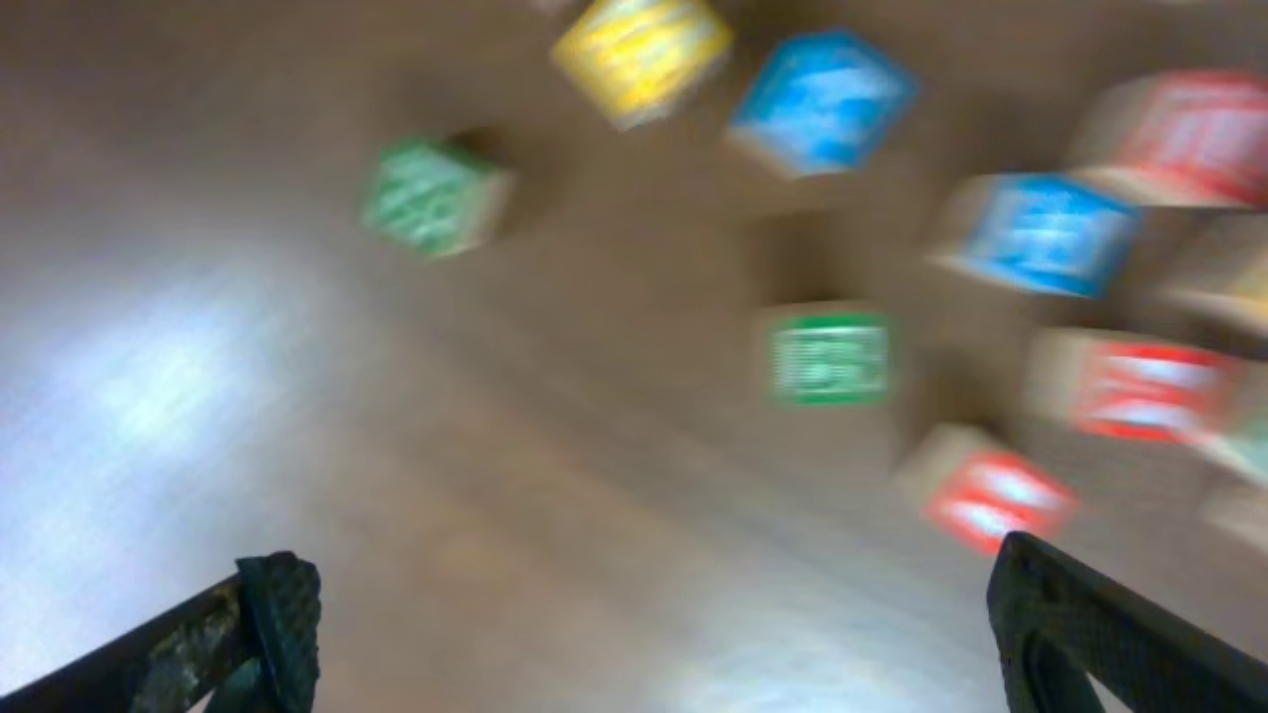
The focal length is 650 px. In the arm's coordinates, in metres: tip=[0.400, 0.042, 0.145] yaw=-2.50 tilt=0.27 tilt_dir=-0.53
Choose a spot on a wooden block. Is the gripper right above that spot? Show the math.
Wooden block: pixel (983, 494)
Spot straight below the gripper: (676, 362)
Gap right in the picture ~ 0.105 m
Gap up in the picture ~ -0.035 m
Picture right, in the arm's axes = (cos(yaw), sin(yaw)) = (cos(-2.50), sin(-2.50)) = (-0.801, -0.598)
Picture up, in the arm's axes = (-sin(yaw), cos(yaw)) = (0.598, -0.801)
Move = gap right * picture right + gap up * picture up = 0.105 * (-0.801, -0.598) + (-0.035) * (0.598, -0.801) = (-0.105, -0.035) m
New position = tip + move = (0.400, 0.042) + (-0.105, -0.035) = (0.295, 0.007) m
Distance to move = sqrt((-0.105)**2 + (-0.035)**2) = 0.111 m
Lined up (within 0.02 m)? 0.111 >= 0.02, so no
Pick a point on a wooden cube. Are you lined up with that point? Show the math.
Wooden cube: pixel (1173, 137)
Spot straight below the gripper: (676, 362)
Gap right in the picture ~ 0.146 m
Gap up in the picture ~ 0.078 m
Picture right, in the arm's axes = (cos(yaw), sin(yaw)) = (cos(-2.50), sin(-2.50)) = (-0.801, -0.598)
Picture up, in the arm's axes = (-sin(yaw), cos(yaw)) = (0.598, -0.801)
Move = gap right * picture right + gap up * picture up = 0.146 * (-0.801, -0.598) + 0.078 * (0.598, -0.801) = (-0.070, -0.150) m
New position = tip + move = (0.400, 0.042) + (-0.070, -0.150) = (0.330, -0.108) m
Distance to move = sqrt((-0.070)**2 + (-0.150)**2) = 0.166 m
Lined up (within 0.02 m)? 0.166 >= 0.02, so no
